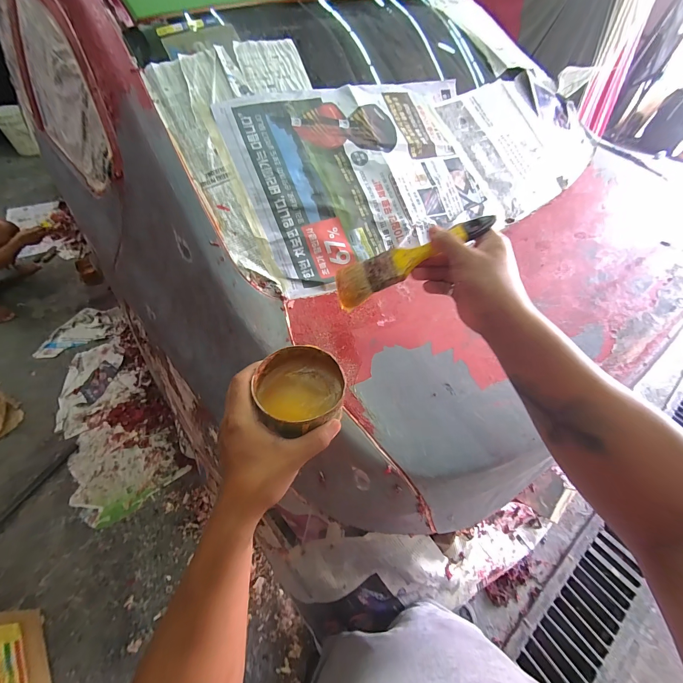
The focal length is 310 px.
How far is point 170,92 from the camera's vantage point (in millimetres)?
527

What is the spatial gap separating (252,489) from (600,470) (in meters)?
0.314

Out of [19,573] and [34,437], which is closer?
[19,573]

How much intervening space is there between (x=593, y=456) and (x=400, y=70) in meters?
0.802

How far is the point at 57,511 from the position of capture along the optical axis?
1.221 metres

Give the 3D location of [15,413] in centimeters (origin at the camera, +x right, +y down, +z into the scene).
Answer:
(-149.3, 33.0, 140.7)

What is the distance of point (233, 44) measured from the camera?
0.562 meters

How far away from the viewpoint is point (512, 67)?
2.668 feet

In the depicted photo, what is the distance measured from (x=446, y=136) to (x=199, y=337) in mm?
638

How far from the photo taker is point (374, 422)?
40.2 cm

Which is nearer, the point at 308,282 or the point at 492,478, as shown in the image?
the point at 492,478

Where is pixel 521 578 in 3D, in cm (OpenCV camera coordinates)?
(69.8, 92.0, 119.3)

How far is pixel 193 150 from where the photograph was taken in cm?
50.9

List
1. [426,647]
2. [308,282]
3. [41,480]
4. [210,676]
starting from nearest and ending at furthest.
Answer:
[210,676] < [426,647] < [308,282] < [41,480]

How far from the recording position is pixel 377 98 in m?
0.612

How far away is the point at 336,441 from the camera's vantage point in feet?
1.295

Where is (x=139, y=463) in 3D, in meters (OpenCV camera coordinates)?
(-0.900, 0.542, 1.365)

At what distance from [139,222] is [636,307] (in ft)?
2.983

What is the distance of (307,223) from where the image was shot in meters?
0.515

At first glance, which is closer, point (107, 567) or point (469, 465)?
point (469, 465)

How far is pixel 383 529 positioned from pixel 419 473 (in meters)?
0.110

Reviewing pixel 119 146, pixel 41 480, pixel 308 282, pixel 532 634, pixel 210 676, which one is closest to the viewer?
pixel 210 676

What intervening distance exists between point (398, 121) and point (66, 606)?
70.64 inches
